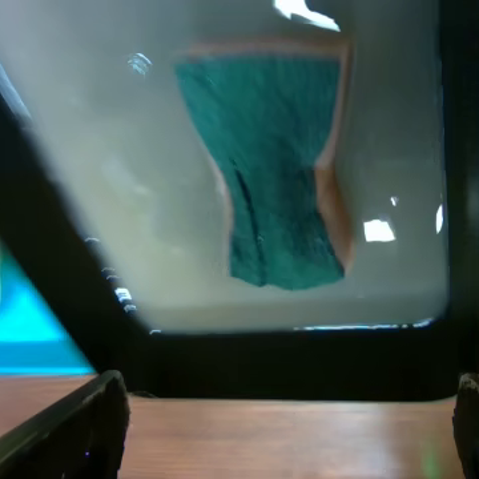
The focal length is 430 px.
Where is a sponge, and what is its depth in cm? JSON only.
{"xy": [261, 88], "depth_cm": 13.5}
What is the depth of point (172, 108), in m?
0.170
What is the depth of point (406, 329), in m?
0.218
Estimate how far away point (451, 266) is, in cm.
19.2
